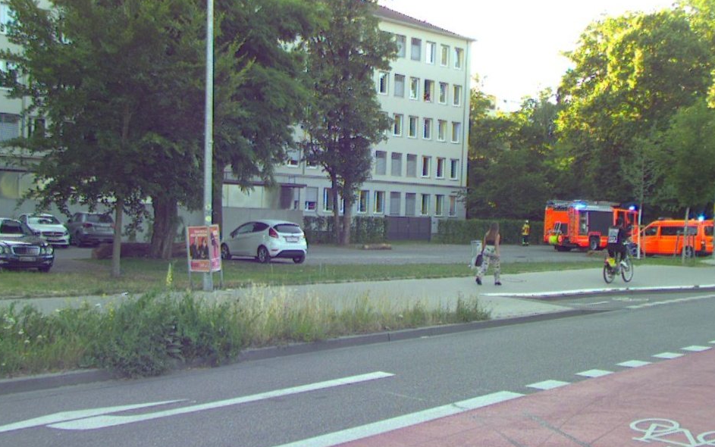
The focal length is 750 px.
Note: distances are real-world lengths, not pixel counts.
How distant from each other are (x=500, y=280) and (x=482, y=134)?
62.5m

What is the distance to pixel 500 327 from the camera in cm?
1225

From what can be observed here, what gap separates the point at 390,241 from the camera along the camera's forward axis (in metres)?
43.7

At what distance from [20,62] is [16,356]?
33.4 feet

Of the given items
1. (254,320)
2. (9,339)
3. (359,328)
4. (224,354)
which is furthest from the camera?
(359,328)

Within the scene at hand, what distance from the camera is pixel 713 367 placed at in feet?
29.6

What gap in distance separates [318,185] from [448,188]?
1464cm

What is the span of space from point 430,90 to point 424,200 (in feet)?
30.2

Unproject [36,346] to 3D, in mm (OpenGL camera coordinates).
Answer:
(-3352, -1245, -7514)

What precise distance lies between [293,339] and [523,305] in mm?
6353

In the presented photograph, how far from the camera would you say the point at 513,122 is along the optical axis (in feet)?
260

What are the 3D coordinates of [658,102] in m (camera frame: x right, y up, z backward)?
(23.32, 9.12, -62.79)

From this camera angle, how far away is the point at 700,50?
60095 millimetres

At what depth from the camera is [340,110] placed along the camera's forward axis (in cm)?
4315

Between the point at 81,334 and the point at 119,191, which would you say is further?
the point at 119,191

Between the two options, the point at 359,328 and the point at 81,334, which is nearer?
the point at 81,334

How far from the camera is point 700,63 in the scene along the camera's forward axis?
60.0 metres

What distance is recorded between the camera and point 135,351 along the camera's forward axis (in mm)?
7591

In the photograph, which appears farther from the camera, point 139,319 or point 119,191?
point 119,191

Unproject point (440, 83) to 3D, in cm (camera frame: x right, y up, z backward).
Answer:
(701, 1177, -6755)

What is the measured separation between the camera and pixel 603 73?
7461 cm

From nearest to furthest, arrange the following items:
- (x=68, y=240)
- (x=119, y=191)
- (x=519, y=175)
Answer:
(x=119, y=191) → (x=68, y=240) → (x=519, y=175)

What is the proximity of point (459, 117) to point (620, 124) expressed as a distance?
13.3 metres
